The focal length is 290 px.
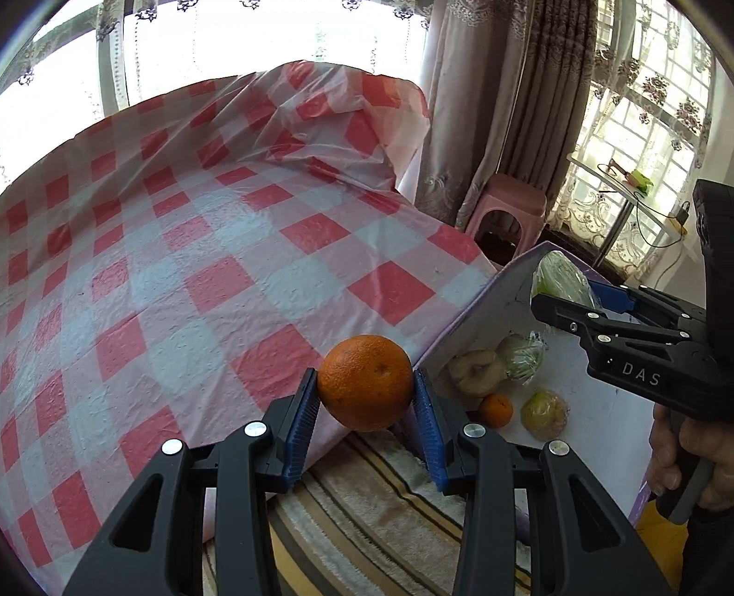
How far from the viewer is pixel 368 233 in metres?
0.294

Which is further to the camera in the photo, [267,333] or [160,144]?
[160,144]

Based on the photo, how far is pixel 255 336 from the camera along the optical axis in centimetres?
20.0

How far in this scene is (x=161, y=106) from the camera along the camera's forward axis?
0.348 m

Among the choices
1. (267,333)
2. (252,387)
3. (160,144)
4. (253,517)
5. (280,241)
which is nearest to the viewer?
(253,517)

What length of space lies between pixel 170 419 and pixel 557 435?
14.61 inches

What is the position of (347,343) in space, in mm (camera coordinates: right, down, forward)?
(-8, 18, 116)

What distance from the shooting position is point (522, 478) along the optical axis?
0.198 feet

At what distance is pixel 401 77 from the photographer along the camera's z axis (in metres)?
0.770

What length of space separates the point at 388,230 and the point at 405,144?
0.559 ft

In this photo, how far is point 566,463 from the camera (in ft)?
0.179

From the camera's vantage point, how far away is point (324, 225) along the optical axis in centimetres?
30.0

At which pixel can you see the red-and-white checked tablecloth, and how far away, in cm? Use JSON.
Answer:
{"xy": [190, 258], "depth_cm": 25.3}

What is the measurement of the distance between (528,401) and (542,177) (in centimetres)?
136.2

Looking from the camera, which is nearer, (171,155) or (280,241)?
(280,241)

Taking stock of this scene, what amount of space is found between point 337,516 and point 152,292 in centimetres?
24.8

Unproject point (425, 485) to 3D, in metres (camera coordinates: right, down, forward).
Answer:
(0.039, 0.124, 0.157)

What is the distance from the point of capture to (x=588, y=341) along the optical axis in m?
0.109
